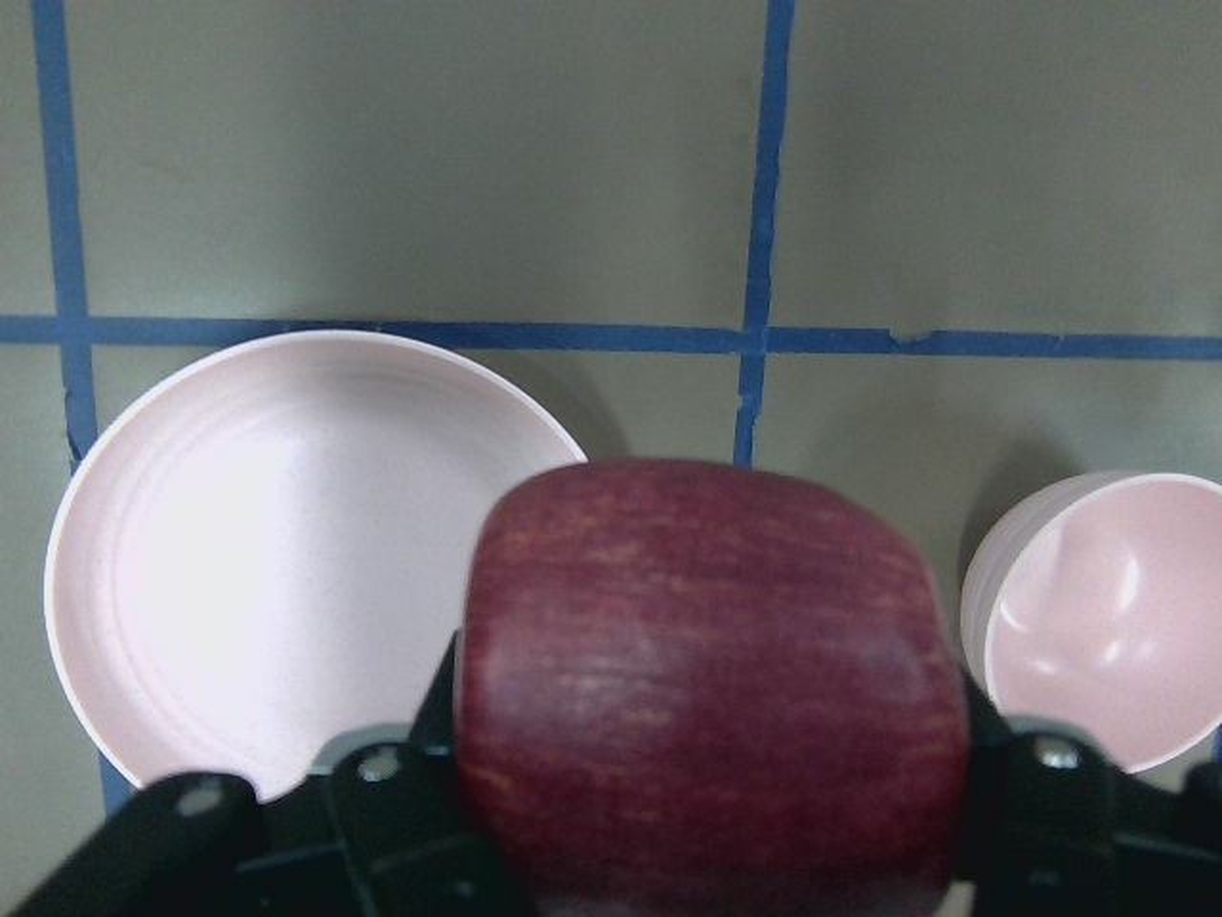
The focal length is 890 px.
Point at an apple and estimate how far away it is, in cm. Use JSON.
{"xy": [711, 717], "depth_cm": 10.5}
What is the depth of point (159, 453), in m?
0.304
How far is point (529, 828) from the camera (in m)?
0.104
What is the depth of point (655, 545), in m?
0.115
